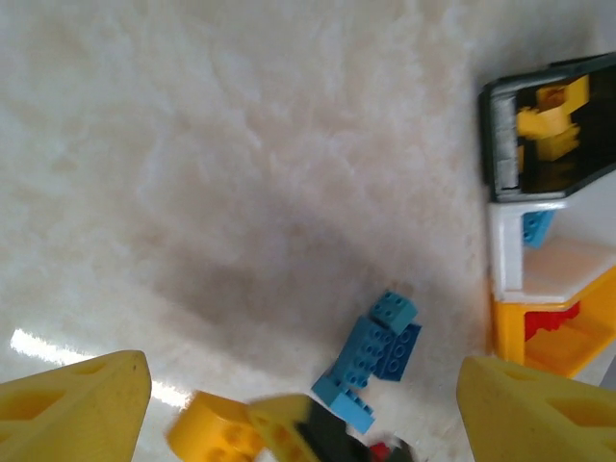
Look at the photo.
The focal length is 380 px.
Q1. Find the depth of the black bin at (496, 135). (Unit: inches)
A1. Approx. 14.6 in.

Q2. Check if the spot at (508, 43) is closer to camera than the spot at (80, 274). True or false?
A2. False.

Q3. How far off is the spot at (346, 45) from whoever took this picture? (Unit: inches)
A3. Approx. 12.1 in.

